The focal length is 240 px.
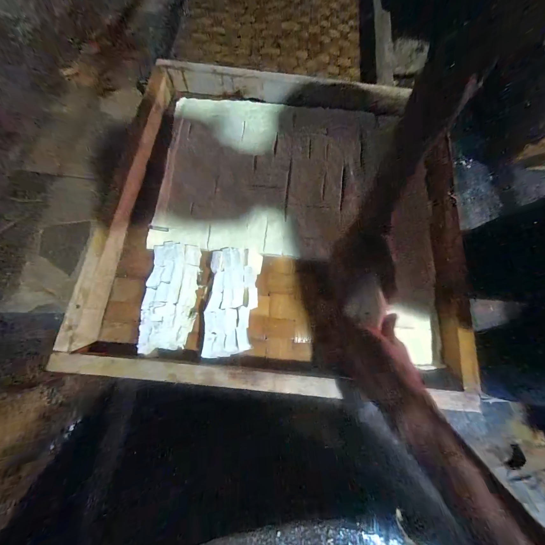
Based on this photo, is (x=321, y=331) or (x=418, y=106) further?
(x=418, y=106)

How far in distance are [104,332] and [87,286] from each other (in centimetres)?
7.6

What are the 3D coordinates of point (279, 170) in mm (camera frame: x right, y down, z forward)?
(14, -199, 479)

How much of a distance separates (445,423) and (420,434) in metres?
0.027

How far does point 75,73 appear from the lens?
63.0 cm

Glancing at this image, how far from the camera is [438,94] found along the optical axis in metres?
0.489

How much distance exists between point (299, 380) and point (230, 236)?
0.265 metres

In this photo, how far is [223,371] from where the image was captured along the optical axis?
1.121 feet

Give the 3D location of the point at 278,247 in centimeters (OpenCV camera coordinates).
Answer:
(1.1, -4.6, 44.1)

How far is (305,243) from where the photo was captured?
443 millimetres

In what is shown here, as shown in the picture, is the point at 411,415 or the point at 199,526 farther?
the point at 199,526

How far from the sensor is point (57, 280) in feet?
1.642

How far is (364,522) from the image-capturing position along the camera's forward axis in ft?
1.227

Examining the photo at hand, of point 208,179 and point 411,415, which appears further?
point 208,179

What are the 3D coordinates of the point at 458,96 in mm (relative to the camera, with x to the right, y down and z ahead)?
(360, -340, 473)

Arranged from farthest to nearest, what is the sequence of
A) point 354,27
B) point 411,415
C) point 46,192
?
point 354,27
point 46,192
point 411,415

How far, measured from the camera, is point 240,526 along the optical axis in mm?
368

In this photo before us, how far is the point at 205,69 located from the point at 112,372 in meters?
0.583

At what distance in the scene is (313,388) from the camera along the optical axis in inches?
13.38

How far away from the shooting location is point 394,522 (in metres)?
0.375

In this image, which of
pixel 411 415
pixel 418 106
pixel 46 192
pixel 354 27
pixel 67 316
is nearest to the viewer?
pixel 411 415

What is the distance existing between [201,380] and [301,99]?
0.571m

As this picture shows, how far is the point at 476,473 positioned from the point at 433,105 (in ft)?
1.964
